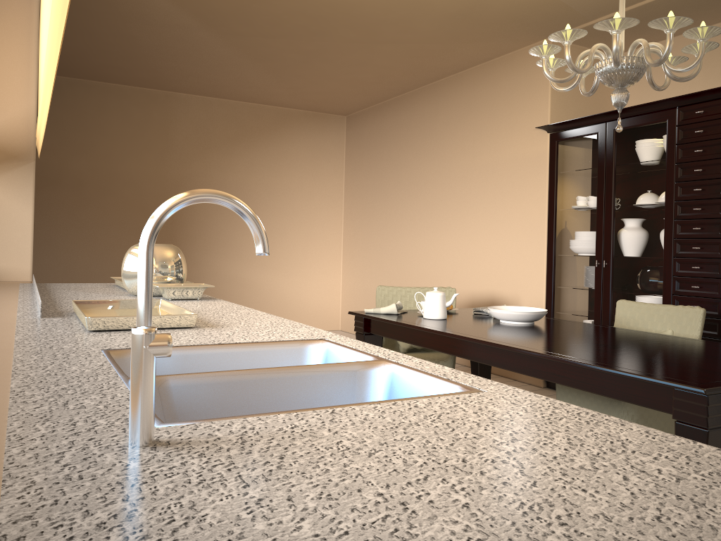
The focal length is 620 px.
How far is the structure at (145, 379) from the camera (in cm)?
61.2
